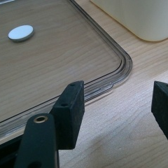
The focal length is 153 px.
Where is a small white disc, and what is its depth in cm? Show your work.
Pixel: (21, 33)
Edges: (8, 36), (33, 30)
Span in pixels = √((33 − 8)² + (36 − 30)²) = 26 px
Physical span ≈ 3.5 cm
Distance = focal length × physical span / span in pixels = 153 × 3.5 / 26 = 20.6 cm
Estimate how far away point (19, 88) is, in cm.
16.0
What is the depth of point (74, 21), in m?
0.235
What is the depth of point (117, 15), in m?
0.212
